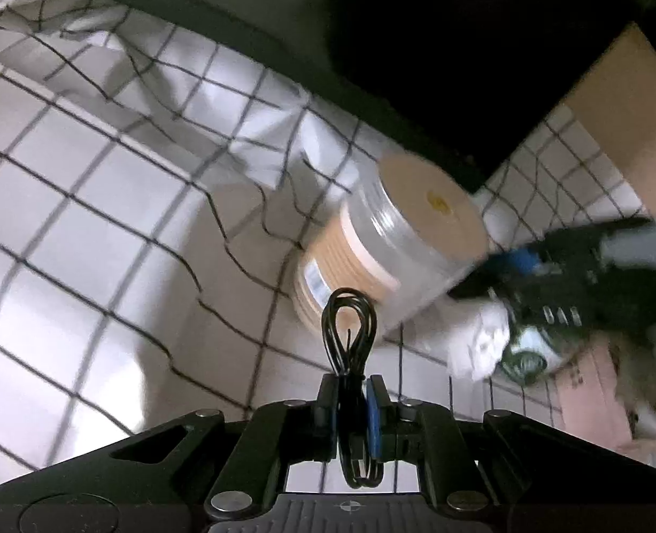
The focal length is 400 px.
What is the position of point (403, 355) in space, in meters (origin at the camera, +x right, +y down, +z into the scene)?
(0.051, 0.061, 0.264)

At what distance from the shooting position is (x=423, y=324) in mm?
293

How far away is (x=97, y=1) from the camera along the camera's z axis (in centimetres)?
23.8

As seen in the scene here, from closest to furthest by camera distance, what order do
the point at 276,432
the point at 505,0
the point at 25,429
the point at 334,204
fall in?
1. the point at 276,432
2. the point at 25,429
3. the point at 505,0
4. the point at 334,204

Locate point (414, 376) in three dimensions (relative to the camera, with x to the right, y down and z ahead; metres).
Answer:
(0.058, 0.074, 0.258)

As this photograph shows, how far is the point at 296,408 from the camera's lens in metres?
0.096

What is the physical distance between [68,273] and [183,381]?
72 millimetres

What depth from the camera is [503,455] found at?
0.071m

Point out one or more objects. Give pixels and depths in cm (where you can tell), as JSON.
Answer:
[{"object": "pink box", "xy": [593, 395], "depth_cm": 30.4}, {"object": "tan lid", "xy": [434, 206], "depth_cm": 19.0}, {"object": "coiled black cable", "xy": [349, 331]}, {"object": "tissue", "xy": [476, 342], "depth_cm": 27.4}, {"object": "green-lidded bottle", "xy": [530, 358], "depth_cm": 27.0}]

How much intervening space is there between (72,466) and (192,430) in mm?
29

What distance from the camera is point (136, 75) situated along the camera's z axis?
24.5 cm

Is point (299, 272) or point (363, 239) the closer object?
point (363, 239)

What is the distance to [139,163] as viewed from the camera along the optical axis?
6.90 inches

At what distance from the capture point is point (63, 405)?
12.8cm

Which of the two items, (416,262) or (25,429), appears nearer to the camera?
(25,429)

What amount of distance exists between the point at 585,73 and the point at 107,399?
308 millimetres

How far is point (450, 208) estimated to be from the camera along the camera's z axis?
197 millimetres

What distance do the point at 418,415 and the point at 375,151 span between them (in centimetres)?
26.8
